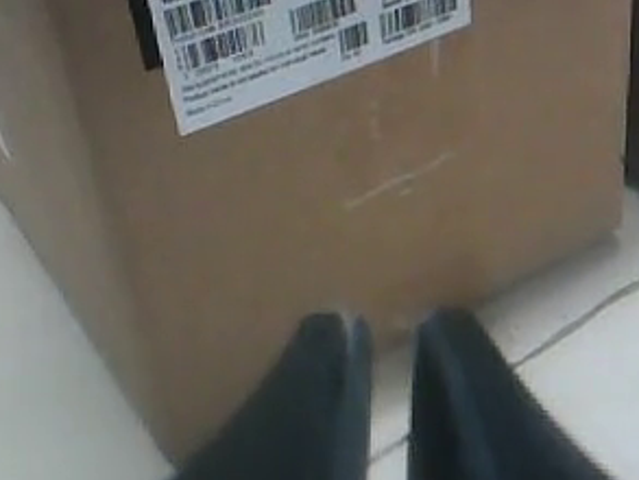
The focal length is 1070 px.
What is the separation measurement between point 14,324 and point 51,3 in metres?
0.203

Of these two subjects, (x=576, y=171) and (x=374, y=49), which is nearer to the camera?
(x=374, y=49)

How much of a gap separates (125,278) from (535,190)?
6.32 inches

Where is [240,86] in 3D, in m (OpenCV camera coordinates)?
(-0.023, -0.044, 0.309)

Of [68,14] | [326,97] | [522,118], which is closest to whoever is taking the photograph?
[68,14]

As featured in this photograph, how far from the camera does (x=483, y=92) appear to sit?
361 millimetres

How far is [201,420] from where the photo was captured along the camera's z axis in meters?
0.368

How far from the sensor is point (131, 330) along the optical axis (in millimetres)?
345

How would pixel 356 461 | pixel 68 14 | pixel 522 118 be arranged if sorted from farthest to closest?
1. pixel 522 118
2. pixel 68 14
3. pixel 356 461

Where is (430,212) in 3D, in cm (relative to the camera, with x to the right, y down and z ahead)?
(3.9, -1.0, 37.8)

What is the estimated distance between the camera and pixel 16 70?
32.1cm

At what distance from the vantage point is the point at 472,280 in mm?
409

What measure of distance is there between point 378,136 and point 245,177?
4.8 centimetres

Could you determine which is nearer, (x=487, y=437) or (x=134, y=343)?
(x=487, y=437)

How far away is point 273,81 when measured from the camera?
314mm

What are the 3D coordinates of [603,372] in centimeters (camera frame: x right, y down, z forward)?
(10.3, 4.8, 38.8)

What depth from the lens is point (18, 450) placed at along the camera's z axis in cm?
39.0

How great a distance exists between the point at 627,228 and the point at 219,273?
19.9cm

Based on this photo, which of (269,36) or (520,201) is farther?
(520,201)

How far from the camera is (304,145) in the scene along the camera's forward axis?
0.332 metres

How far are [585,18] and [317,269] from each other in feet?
0.426

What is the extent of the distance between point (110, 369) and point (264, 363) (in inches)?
2.87

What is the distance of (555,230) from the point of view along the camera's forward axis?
1.384ft
